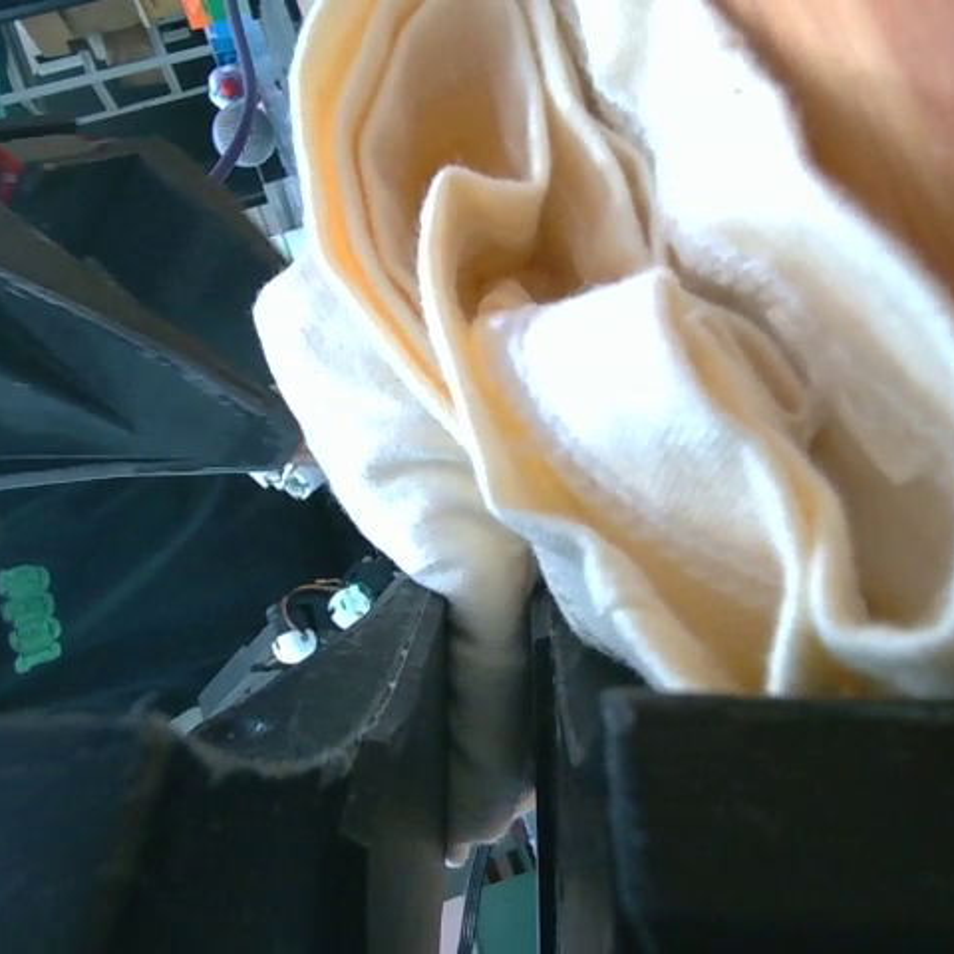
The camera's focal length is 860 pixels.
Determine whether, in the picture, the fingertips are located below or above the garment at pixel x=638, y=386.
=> In the picture, the fingertips are below the garment at pixel x=638, y=386.
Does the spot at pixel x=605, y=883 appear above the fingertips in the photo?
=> No.
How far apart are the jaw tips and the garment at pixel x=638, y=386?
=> Something like 0.064 meters.
